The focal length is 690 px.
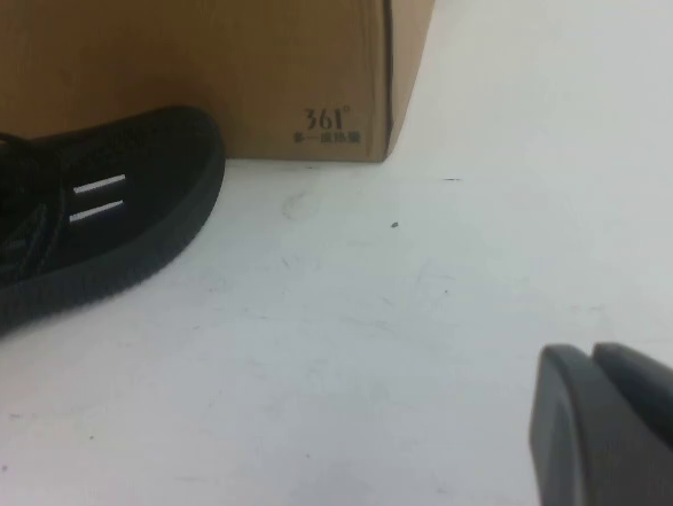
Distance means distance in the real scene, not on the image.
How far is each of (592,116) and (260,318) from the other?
0.236 meters

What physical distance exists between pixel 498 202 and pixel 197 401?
0.598 ft

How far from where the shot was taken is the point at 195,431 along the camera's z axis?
265 mm

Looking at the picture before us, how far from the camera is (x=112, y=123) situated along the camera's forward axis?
0.390 metres

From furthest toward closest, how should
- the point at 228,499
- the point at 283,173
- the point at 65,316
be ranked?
the point at 283,173 > the point at 65,316 > the point at 228,499

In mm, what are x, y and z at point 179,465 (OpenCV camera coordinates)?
(-58, 79, 254)

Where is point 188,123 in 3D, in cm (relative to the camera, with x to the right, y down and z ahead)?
(-8.1, -7.1, 37.9)

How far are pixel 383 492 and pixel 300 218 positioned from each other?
161 mm

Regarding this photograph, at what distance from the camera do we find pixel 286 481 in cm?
24.6

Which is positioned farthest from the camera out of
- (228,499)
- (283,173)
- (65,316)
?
(283,173)

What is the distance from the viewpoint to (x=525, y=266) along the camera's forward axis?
1.052 ft

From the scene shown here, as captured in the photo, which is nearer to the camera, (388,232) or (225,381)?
(225,381)

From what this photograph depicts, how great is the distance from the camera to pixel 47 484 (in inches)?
9.92

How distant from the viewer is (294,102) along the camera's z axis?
1.221 ft

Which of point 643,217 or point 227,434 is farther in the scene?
point 643,217

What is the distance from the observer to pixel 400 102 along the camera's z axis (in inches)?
15.89

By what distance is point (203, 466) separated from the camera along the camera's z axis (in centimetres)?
25.3

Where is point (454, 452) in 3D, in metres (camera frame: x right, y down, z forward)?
(0.043, 0.072, 0.250)

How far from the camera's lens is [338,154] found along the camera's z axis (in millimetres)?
391

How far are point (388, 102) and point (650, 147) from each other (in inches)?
5.72

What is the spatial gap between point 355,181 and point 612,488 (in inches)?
12.40

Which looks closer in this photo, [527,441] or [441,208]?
[527,441]

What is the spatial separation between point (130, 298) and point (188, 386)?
65 millimetres
